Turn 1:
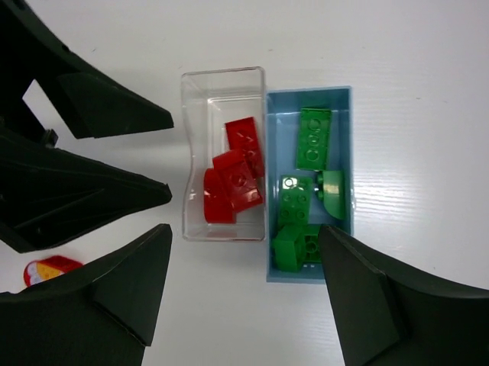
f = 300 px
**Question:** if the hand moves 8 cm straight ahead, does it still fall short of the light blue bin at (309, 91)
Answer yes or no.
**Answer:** yes

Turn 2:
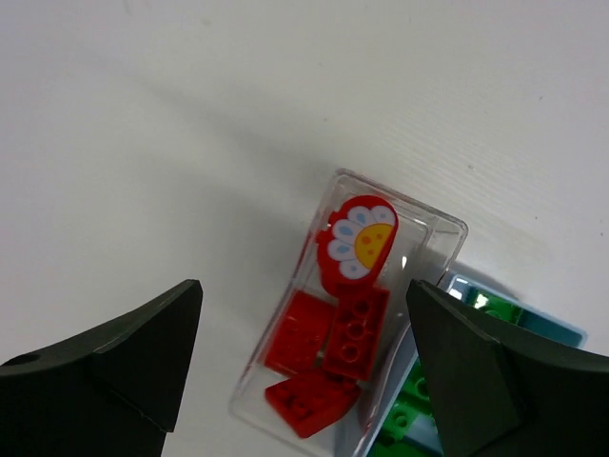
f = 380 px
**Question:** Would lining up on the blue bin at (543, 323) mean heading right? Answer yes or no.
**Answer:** yes

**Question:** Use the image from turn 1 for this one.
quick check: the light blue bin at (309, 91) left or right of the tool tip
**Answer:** right

